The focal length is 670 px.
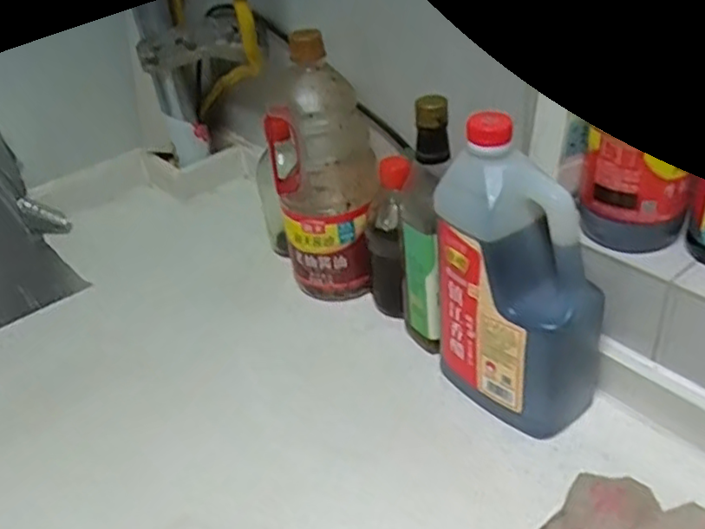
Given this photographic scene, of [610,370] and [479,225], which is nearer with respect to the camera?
[479,225]

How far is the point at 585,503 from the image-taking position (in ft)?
1.677

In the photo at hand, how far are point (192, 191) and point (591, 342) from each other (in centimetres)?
70.6

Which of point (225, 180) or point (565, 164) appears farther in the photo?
point (225, 180)

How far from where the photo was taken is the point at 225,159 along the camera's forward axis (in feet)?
3.729

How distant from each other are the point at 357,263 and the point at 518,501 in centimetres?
31.6

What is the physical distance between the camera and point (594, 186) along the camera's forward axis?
0.554 m

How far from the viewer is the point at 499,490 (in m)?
0.545

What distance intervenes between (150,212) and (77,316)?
0.220m

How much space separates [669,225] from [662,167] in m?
0.069

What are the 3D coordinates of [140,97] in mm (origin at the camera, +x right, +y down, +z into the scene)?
(-337, -266, 1063)

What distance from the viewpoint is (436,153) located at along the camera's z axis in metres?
0.590

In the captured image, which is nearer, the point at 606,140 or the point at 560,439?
the point at 606,140

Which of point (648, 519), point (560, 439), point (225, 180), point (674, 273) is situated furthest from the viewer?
point (225, 180)

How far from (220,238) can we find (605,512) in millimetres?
822

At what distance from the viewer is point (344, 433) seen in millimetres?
586

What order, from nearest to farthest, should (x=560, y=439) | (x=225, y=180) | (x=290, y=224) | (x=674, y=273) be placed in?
(x=674, y=273)
(x=560, y=439)
(x=290, y=224)
(x=225, y=180)

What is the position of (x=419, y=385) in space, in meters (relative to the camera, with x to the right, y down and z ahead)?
(0.065, 0.117, 0.646)

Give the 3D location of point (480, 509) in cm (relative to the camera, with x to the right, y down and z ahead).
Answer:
(10.2, 19.5, 53.0)

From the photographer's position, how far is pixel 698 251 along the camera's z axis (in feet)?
1.821

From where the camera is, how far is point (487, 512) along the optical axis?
52.8 centimetres

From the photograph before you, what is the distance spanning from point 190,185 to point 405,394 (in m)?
0.586

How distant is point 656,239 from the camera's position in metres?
0.572
